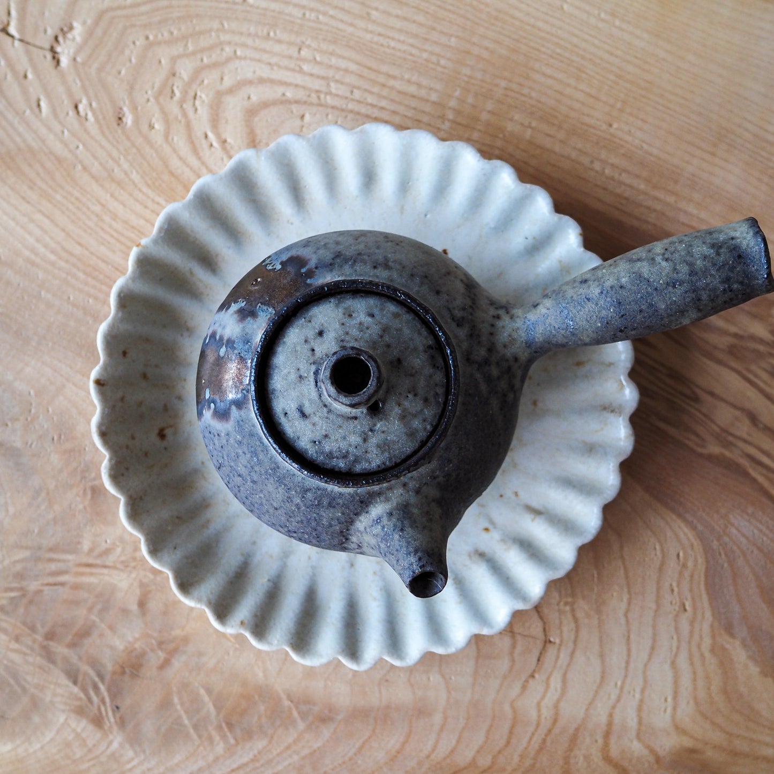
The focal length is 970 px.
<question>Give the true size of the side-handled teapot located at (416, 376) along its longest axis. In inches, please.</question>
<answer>I'd put the side-handled teapot located at (416, 376) at 6.8 in.</answer>
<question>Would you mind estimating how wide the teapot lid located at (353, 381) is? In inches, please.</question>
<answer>Best guess: 2.3 in.</answer>
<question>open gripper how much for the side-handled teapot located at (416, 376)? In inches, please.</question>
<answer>About 4.1 in across.</answer>
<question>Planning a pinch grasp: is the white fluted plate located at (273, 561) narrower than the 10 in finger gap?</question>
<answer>yes</answer>
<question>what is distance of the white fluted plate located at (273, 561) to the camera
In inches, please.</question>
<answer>13.8 in, roughly.</answer>
